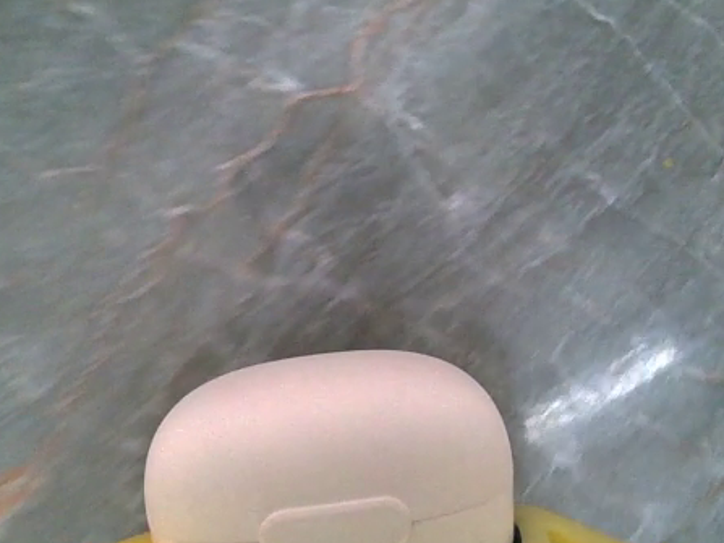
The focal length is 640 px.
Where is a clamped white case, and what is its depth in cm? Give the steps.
Position in the image: (331, 514)
Edge pixels: (149, 525), (512, 525)
Size in the image = 512 - 149 = 363 px
Physical size ≈ 4.2 cm
Depth = focal length × physical size / size in the image = 640 × 4.2 / 363 = 7.4 cm
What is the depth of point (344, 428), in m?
0.07
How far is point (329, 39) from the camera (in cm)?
9.3
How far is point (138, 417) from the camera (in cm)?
10.4
